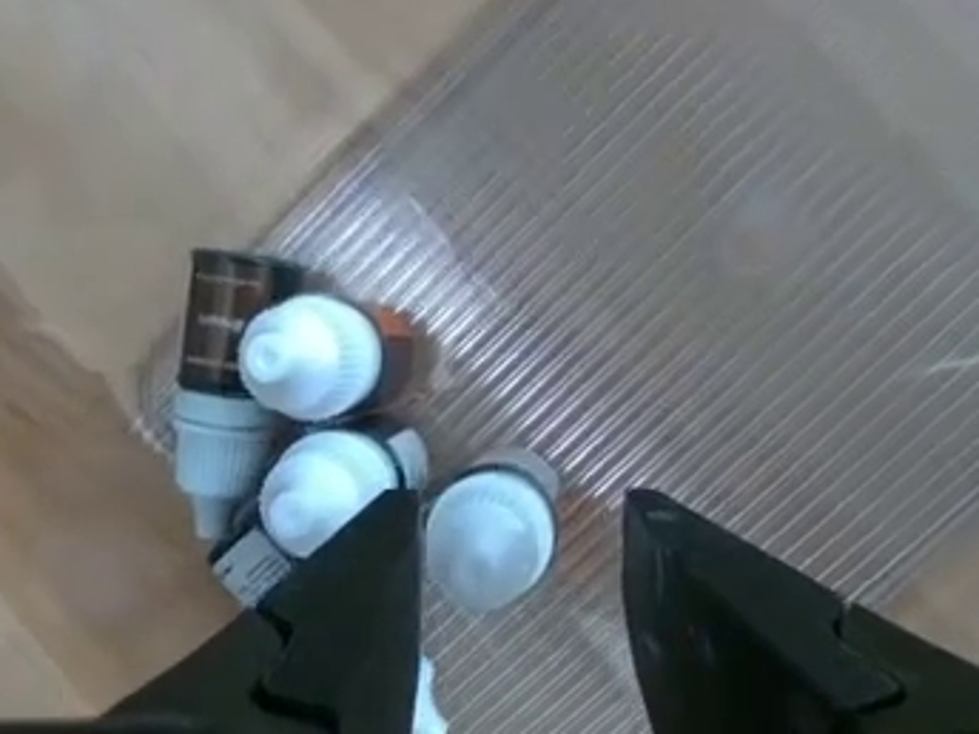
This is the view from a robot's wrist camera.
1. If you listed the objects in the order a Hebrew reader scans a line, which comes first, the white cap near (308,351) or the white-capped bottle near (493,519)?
the white-capped bottle
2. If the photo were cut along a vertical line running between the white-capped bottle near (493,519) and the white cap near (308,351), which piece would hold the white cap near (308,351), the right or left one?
left
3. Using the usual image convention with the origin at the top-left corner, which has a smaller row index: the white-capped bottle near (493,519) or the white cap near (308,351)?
the white cap
